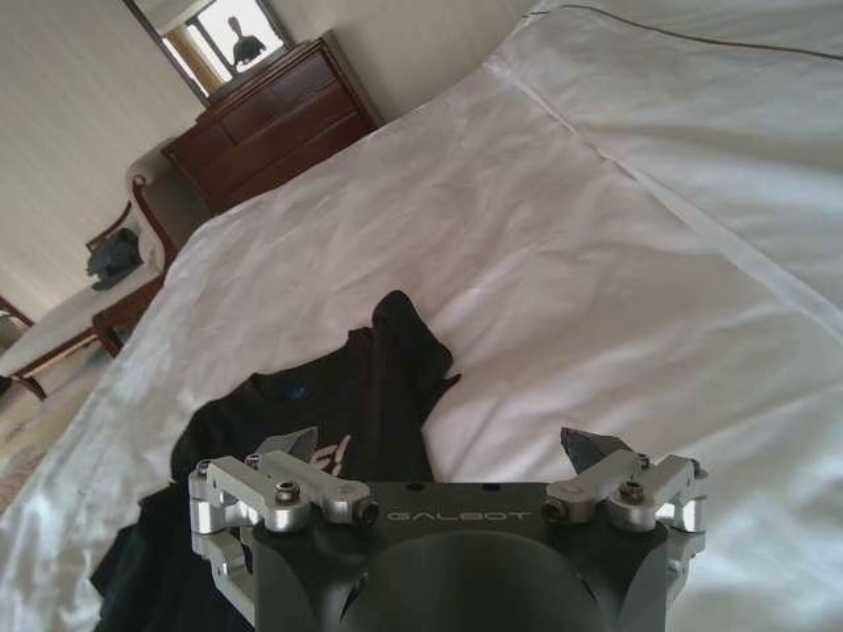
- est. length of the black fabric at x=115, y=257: 38 centimeters
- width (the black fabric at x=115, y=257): 26 centimeters
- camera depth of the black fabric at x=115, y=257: 331 centimeters
